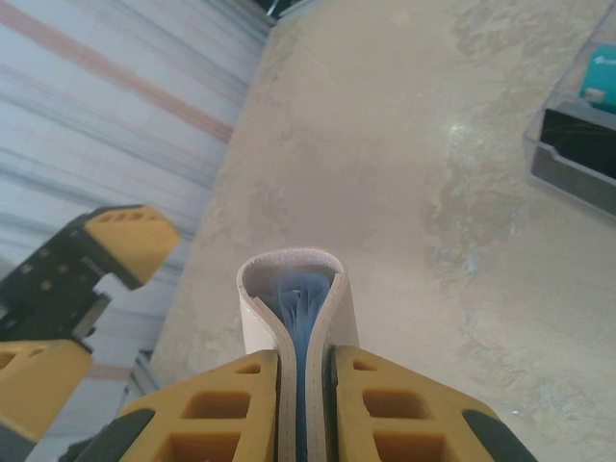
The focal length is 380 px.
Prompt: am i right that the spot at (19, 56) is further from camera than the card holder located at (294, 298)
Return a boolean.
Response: true

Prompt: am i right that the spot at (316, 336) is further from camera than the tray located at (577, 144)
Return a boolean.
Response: false

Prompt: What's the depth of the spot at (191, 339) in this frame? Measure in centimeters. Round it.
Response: approximately 62cm

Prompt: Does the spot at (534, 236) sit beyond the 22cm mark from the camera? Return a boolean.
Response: true

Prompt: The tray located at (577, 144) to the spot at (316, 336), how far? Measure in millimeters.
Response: approximately 247mm

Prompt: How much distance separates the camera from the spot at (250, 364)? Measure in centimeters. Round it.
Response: approximately 8cm

